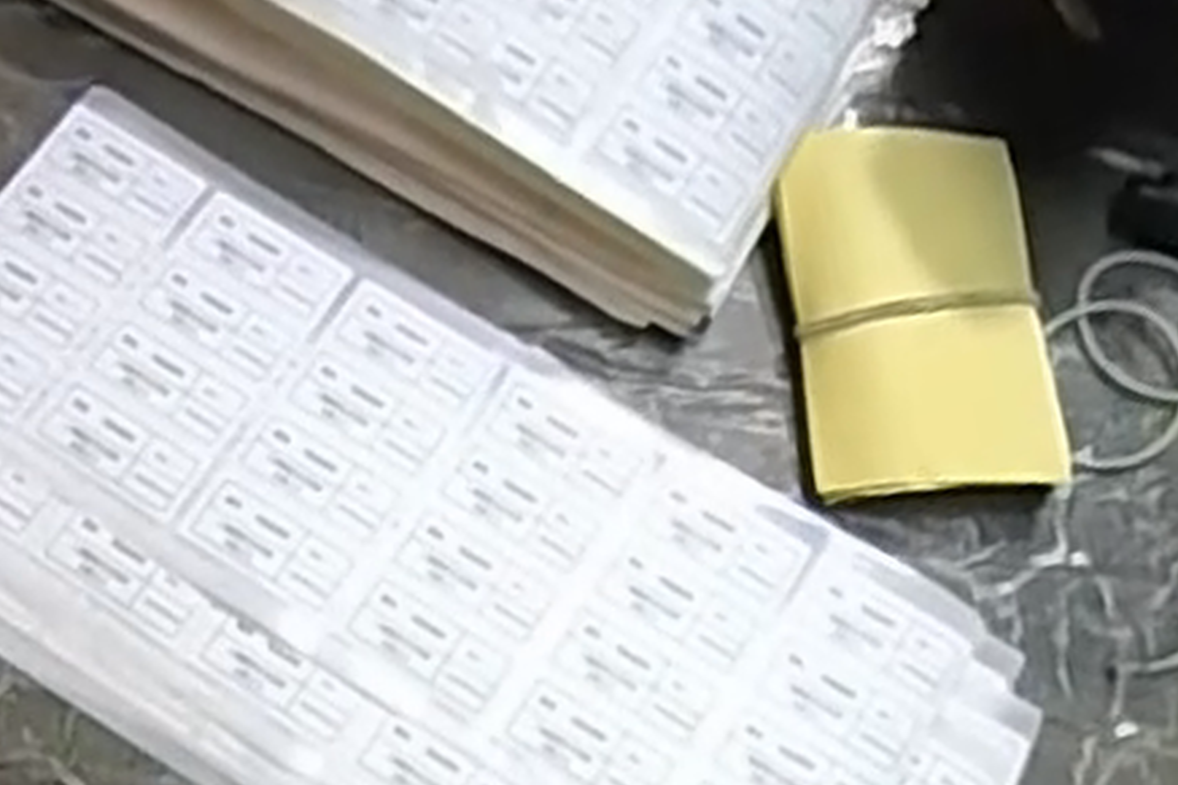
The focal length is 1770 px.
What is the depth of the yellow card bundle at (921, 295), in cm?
43.3
